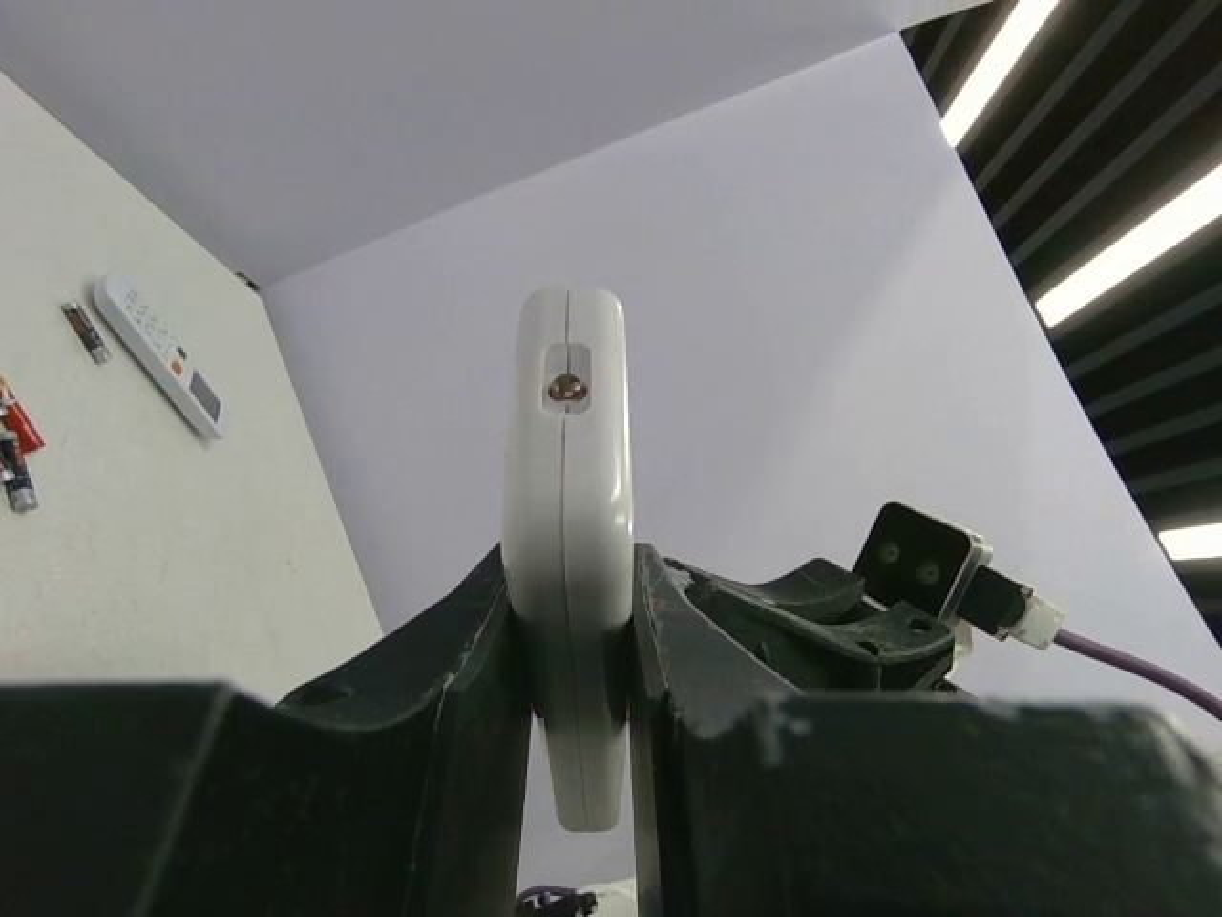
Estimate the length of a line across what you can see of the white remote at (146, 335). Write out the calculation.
Real size ≈ 13.8 cm
Endpoints: (102, 280), (222, 430)
Apparent size = sqrt((222 - 102)^2 + (430 - 280)^2) = 192 px
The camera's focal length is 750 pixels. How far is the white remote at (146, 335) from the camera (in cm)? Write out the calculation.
Distance from the camera = focal length * real size / apparent size = 750 * 13.8 / 192 = 53.9 cm
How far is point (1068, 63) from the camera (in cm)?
206.4
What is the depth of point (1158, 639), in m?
0.84
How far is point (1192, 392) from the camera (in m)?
2.09
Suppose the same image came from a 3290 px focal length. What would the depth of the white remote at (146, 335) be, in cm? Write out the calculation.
Distance from the camera = focal length * real size / apparent size = 3290 * 13.8 / 192 = 236.5 cm
